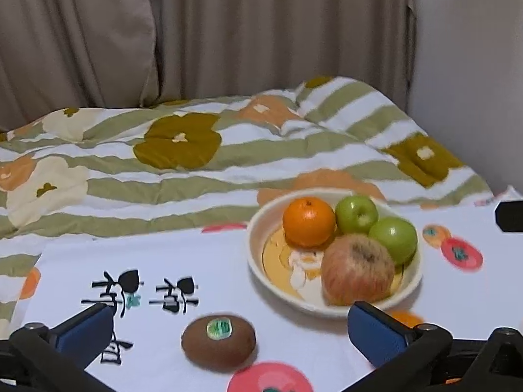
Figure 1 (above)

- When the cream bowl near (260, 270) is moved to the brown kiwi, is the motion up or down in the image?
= down
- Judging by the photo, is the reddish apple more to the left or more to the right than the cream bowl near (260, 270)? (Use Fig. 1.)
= right
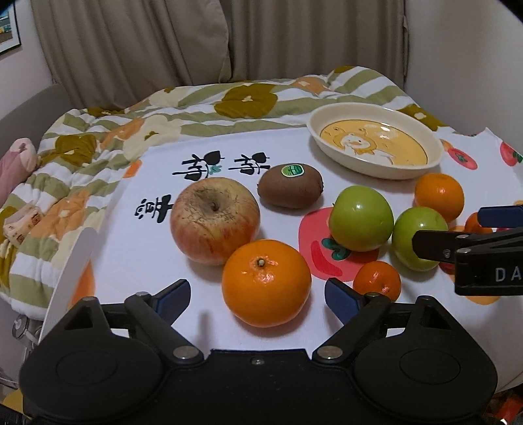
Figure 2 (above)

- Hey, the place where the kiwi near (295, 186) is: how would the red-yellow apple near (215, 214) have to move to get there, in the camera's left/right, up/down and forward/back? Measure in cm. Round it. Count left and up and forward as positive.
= [-7, 3, 5]
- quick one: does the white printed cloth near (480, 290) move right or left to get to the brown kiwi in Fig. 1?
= left
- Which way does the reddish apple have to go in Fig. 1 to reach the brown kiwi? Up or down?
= down
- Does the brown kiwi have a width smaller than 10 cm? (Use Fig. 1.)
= yes
